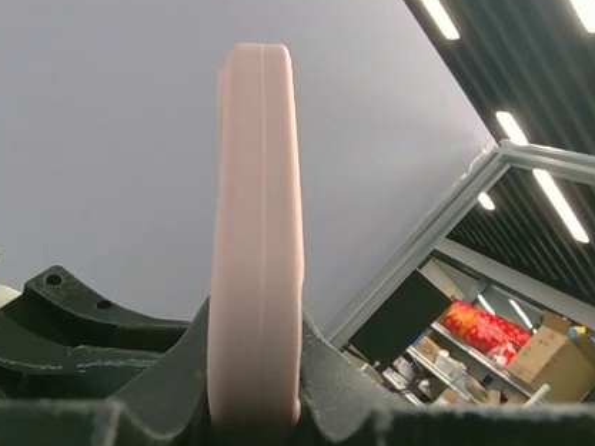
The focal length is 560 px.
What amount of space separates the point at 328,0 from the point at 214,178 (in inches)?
12.04

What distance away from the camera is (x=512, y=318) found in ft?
15.889

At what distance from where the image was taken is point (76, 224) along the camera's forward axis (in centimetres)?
75.0

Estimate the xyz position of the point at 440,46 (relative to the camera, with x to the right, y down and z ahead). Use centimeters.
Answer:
(81.6, -101.6, 328.0)

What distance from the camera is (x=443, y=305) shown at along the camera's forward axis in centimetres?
108.1

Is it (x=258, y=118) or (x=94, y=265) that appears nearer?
(x=258, y=118)

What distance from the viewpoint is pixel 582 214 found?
11.888 feet

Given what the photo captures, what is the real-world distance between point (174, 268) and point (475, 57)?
8.891 ft

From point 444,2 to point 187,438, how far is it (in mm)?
3161

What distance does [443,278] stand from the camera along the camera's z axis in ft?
17.633

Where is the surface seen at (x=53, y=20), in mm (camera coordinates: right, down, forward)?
(-302, -251, 673)

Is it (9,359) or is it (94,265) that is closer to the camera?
(9,359)

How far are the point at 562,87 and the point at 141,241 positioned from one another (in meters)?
2.548

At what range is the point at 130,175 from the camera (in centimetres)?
76.2

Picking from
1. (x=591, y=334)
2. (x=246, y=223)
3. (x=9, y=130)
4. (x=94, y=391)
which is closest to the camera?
(x=246, y=223)

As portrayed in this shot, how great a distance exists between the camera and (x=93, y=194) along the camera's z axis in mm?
748

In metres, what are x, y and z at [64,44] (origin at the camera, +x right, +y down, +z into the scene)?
(-0.292, -0.224, 0.685)

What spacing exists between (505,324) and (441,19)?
259.4cm

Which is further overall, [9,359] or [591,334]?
[591,334]

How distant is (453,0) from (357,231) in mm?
2324

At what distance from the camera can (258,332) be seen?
7.3cm

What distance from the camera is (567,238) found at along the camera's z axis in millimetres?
4061

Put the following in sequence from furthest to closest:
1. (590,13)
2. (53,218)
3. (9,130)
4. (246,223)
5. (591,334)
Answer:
(591,334) → (590,13) → (53,218) → (9,130) → (246,223)
